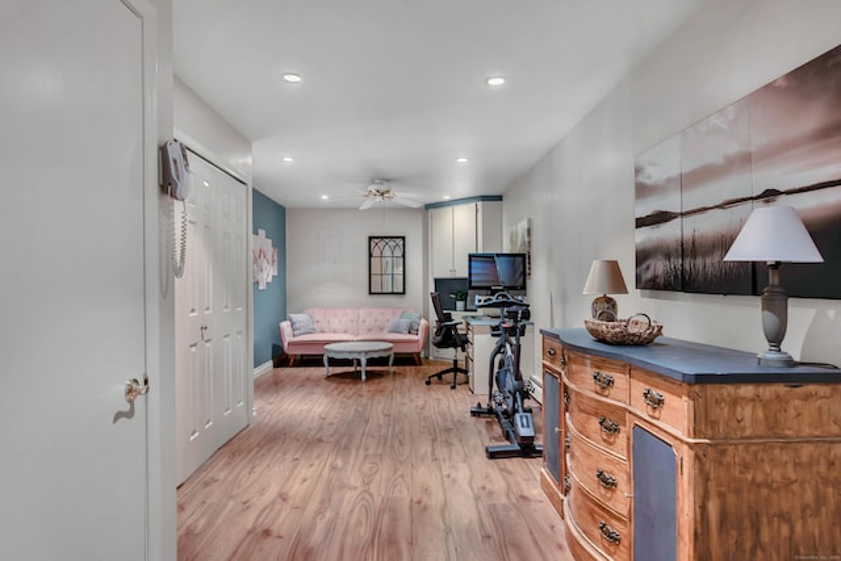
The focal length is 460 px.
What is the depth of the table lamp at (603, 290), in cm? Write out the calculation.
Opposite edges: (605, 259), (605, 320)
Physical size ≈ 34.4 cm
Size in pixels = 320 - 259 = 61 px
Distance = focal length × physical size / size in pixels = 460 × 34.4 / 61 = 259.4 cm
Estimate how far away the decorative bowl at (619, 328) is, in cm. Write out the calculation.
Opposite edges: (585, 327), (663, 327)
Physical size ≈ 33.2 cm
Size in pixels = 663 - 585 = 78 px
Distance = focal length × physical size / size in pixels = 460 × 33.2 / 78 = 195.8 cm
